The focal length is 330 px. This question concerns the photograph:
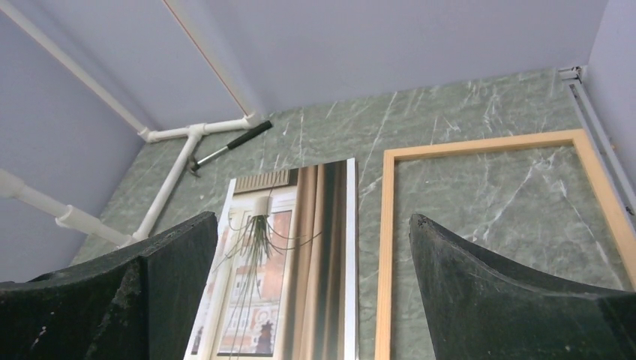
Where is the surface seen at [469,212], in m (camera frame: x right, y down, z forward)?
(0.240, 0.056, 0.536)

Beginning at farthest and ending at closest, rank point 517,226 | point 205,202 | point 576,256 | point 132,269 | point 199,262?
point 205,202
point 517,226
point 576,256
point 199,262
point 132,269

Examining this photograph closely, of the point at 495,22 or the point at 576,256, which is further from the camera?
the point at 495,22

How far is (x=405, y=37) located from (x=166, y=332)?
69.1 centimetres

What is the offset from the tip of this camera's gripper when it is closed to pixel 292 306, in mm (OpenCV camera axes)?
(-45, 191, 385)

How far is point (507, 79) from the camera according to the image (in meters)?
0.68

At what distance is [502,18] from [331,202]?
0.47 metres

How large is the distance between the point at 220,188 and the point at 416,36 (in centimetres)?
54.7

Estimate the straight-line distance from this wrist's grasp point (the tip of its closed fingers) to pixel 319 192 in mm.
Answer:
511

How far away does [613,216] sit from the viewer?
44.9 cm

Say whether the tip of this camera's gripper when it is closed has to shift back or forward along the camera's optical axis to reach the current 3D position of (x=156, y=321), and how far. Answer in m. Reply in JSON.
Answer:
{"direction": "back", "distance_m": 0.053}

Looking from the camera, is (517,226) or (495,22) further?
(495,22)

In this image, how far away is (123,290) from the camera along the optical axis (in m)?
0.08

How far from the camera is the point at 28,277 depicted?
72.2 cm

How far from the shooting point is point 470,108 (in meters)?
0.67

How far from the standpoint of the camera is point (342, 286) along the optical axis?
1.731ft

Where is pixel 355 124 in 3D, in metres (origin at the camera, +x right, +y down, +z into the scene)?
(0.072, -0.123, 0.750)

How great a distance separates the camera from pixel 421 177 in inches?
23.90

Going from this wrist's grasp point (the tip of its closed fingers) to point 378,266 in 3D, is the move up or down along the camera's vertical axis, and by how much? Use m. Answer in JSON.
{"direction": "down", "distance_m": 0.125}

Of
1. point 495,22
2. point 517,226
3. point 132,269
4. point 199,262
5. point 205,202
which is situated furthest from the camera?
point 205,202

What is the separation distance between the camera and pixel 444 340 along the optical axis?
0.10 metres

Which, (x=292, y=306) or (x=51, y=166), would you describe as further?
(x=51, y=166)

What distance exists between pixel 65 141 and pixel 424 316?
3.049ft

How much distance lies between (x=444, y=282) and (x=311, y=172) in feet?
1.98

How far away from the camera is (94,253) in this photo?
78.5 centimetres

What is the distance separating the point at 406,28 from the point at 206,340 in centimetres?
69.0

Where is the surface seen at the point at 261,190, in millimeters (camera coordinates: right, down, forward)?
(-138, 27, 717)
